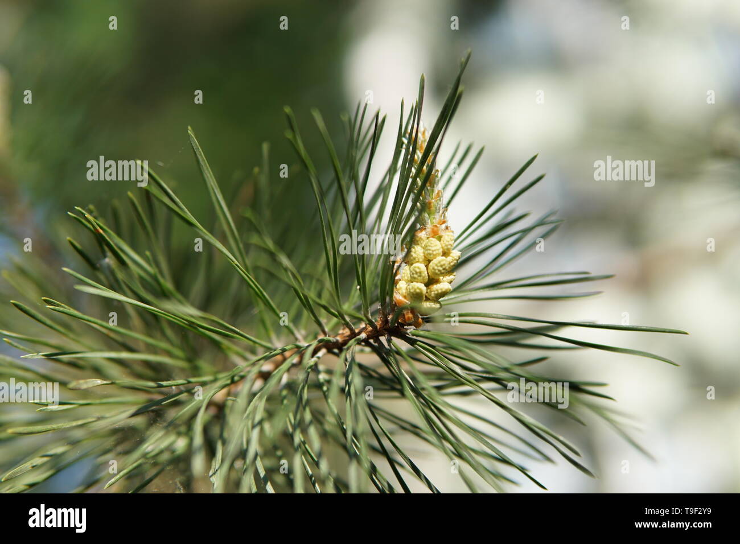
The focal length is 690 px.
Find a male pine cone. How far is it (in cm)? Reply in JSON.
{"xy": [426, 272], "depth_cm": 12.7}
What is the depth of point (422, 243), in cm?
12.8
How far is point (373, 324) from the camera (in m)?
0.13
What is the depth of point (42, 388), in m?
0.15
